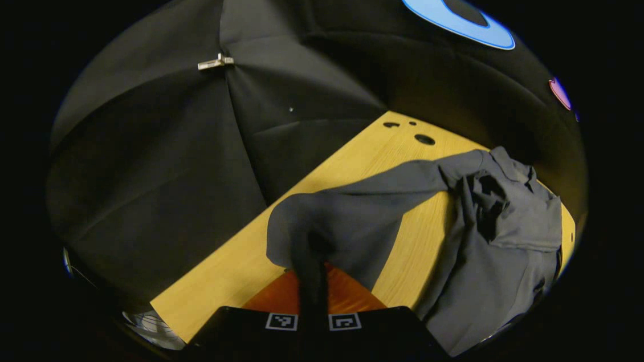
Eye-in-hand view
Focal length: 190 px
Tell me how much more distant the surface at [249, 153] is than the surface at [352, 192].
28.5 cm
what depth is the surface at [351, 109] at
50.5 cm
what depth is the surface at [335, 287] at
10.3 cm
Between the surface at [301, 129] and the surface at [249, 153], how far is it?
18.1 cm
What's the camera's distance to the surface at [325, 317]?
6.5 cm
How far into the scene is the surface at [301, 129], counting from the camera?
53.0 cm
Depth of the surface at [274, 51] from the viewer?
36.1 cm
